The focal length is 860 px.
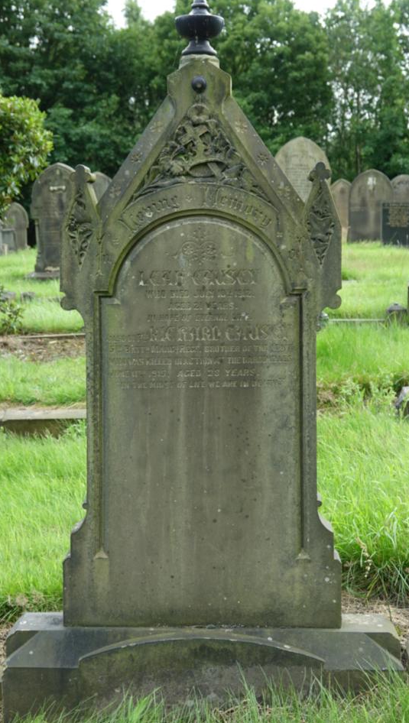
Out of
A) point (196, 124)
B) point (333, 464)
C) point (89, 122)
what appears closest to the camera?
point (196, 124)

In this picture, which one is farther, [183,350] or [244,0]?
[244,0]

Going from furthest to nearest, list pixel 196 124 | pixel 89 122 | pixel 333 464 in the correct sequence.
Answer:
pixel 89 122 → pixel 333 464 → pixel 196 124

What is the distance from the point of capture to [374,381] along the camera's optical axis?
749 cm

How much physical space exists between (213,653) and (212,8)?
41162mm

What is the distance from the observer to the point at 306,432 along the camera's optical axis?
11.3ft

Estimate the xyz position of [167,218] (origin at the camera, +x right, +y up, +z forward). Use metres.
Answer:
(-0.15, 0.57, 3.40)

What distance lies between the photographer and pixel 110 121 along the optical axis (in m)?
36.7

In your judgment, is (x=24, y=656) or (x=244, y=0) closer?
(x=24, y=656)

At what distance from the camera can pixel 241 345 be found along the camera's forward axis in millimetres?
3428

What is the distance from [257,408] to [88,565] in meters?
0.94

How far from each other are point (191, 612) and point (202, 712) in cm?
38

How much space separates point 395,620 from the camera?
3794 mm

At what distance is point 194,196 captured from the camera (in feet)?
11.1

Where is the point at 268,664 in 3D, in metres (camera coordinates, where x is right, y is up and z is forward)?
(0.25, -1.18, 3.36)

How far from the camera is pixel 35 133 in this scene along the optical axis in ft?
34.0

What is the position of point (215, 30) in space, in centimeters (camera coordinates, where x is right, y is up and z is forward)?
(4, 134, 347)

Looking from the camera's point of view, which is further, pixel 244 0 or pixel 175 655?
pixel 244 0

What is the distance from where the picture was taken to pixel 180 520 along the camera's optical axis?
3.48m

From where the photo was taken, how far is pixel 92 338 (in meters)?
3.43

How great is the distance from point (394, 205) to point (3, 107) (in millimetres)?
15150

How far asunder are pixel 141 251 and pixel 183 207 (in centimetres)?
24

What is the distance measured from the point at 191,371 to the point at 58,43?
35691 millimetres
